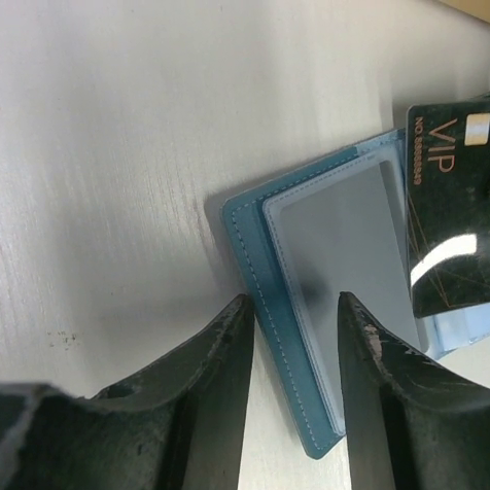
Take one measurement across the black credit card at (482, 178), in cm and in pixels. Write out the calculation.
Physical size ≈ 8.1 cm
Endpoints: (482, 100), (482, 303)
Apparent size = 303 - 100 = 203 px
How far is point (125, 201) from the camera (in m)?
0.128
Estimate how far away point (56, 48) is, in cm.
11.4
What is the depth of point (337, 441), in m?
0.170
